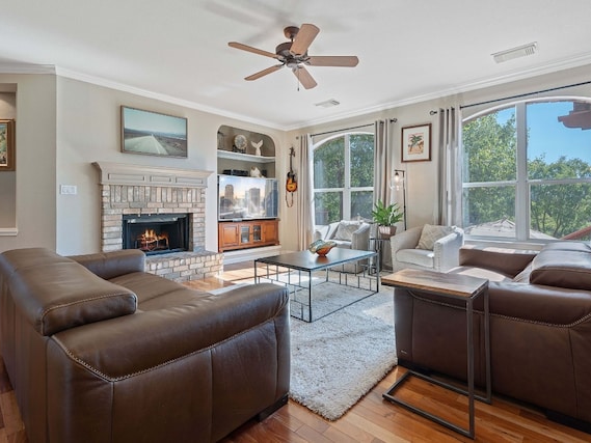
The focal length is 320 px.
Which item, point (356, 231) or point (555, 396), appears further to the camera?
point (356, 231)

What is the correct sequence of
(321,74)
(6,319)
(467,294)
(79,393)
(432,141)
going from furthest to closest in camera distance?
1. (432,141)
2. (321,74)
3. (6,319)
4. (467,294)
5. (79,393)

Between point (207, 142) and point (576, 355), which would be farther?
point (207, 142)

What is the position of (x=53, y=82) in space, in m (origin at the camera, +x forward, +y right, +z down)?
(3.89, -2.87, -1.65)

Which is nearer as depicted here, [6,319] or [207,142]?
[6,319]

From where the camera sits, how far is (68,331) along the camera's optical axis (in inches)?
40.9

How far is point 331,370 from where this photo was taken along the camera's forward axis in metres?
2.07

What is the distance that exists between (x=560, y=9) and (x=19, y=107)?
18.2 feet

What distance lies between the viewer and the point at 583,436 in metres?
1.47

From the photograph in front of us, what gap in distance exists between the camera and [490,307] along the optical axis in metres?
1.67

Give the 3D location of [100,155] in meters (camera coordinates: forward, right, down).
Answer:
(4.32, -2.57, -0.88)

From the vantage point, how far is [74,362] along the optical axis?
0.94 metres

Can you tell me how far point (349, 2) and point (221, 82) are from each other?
7.22 feet

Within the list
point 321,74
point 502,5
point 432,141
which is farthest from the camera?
point 432,141

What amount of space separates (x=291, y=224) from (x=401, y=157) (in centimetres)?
259

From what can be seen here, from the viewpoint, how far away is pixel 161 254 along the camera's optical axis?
484 cm

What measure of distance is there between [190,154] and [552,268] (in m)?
4.84

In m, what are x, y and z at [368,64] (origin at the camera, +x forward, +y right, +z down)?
(3.77, 0.85, -1.83)

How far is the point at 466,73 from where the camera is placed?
13.2ft

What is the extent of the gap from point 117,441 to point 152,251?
4171 mm

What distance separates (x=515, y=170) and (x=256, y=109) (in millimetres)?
3991

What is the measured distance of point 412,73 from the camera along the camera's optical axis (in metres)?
4.02

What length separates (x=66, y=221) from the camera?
404cm
